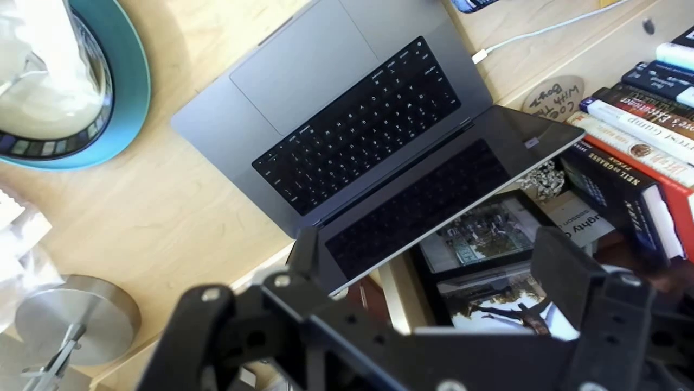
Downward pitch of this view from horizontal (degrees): 60 deg
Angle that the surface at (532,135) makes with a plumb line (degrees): 15 deg
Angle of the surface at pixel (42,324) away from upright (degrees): 89 deg
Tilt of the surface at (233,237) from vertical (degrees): 90 deg
